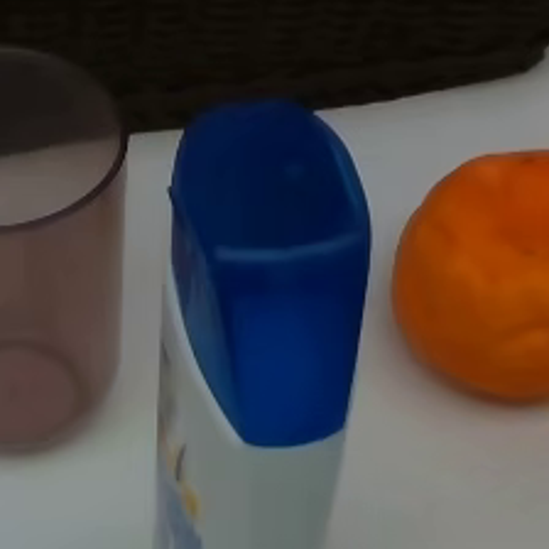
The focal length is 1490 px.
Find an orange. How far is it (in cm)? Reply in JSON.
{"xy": [525, 270], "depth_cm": 40.9}
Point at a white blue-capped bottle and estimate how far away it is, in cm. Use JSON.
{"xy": [270, 234], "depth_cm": 25.6}
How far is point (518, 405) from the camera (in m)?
0.448
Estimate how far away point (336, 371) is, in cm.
26.5
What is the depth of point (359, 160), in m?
0.513
